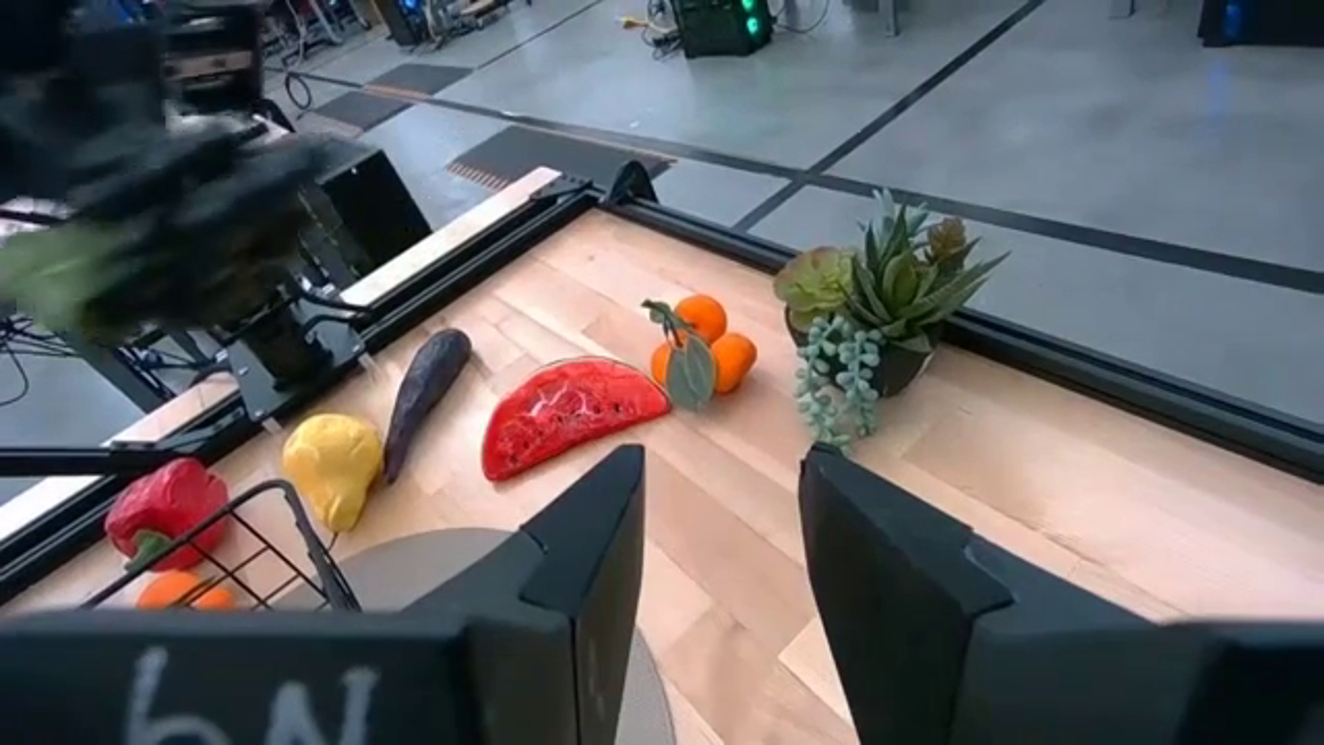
Q: depth from camera for the watermelon slice
Report lengths in mm.
A: 510 millimeters.
Q: real length of the watermelon slice? Report lengths in mm.
A: 136 millimeters.
